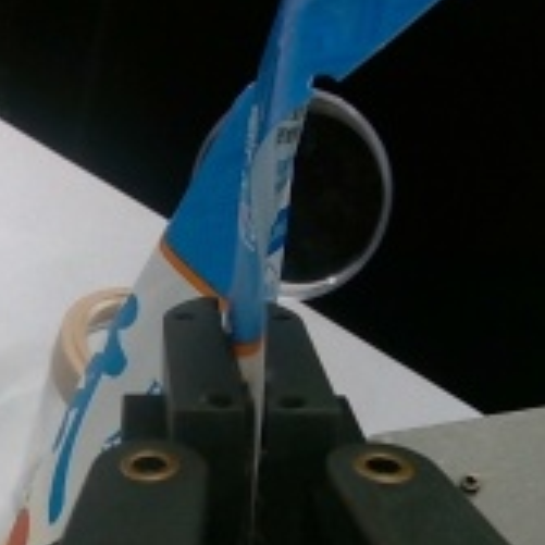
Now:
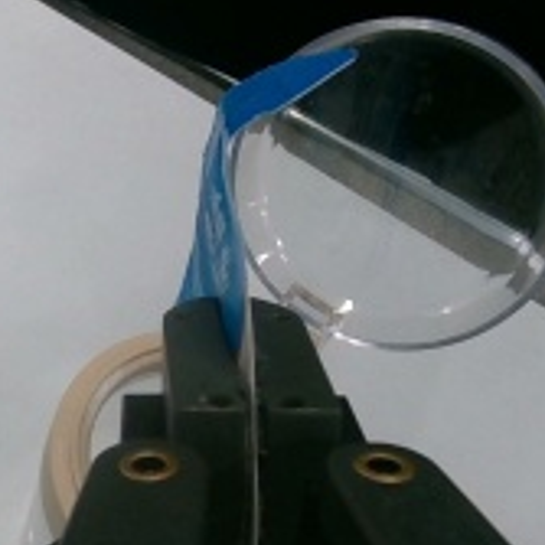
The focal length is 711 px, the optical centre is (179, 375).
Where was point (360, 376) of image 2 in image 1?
hidden
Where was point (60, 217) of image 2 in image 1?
[75, 287]
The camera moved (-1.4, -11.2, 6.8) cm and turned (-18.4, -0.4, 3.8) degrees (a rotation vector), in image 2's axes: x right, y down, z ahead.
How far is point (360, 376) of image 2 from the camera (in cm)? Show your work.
In image 1: hidden, so can't triangulate
Estimated depth ~ 33.3 cm
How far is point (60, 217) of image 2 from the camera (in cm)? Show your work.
In image 1: (75, 287)
Lens distortion: small
Corrected for the turn = (75, 287) rotated by (18.4, 0.4, -3.8) degrees = (56, 45)
Shift in y = 45 - 217 = -172 px
Pixels from centre = 45 - 375 = -330 px
Depth = (focal length * move down - pixels from centre * move ahead) / shift = (711 * (-11.2) - (-330) * 6.8) / (-172) = (-7963.2 - (-2244)) / (-172) = -5719.2 / (-172) = 33.3 cm
